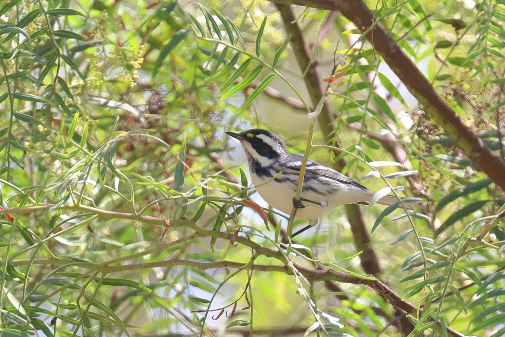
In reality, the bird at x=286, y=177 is 1.6 inches wide.
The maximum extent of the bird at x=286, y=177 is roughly 5.1 inches.
